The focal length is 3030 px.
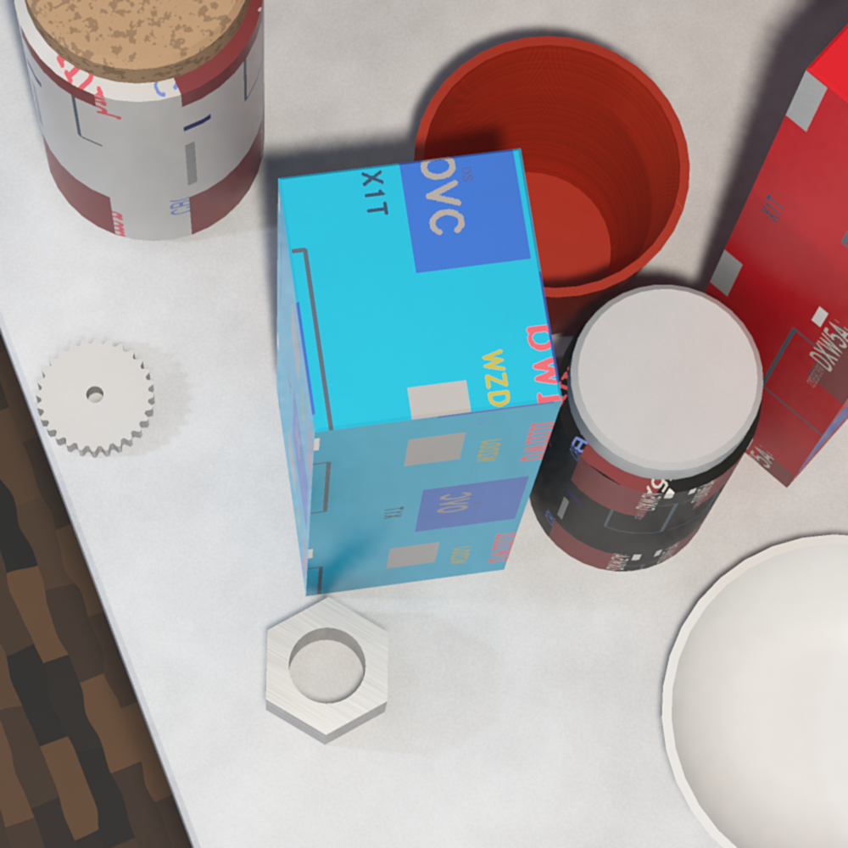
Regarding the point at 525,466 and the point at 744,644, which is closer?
the point at 525,466

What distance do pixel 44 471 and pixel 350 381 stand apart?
40.90 inches

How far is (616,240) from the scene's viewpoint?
1014 mm

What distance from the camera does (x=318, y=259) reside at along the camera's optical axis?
80.1cm

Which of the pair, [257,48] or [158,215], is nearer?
[257,48]

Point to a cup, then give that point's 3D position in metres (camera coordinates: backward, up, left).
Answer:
(572, 158), at (-1.012, 0.089, -0.050)

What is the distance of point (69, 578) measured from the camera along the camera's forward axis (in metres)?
1.79

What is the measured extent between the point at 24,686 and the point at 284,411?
84.7 cm

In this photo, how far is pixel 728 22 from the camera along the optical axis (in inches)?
41.32

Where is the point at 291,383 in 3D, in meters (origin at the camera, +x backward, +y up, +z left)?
(-0.890, 0.012, 0.039)

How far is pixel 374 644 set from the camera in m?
0.96

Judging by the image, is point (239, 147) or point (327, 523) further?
point (239, 147)

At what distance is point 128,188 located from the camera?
0.96 m

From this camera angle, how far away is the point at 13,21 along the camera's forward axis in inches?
40.82

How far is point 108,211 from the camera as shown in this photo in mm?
991

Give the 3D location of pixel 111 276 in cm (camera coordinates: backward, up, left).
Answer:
(-101.5, 5.0, 10.5)

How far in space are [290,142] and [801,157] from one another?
0.28 metres

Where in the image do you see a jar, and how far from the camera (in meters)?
[647, 426], 0.873 meters

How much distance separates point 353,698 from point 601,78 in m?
0.21
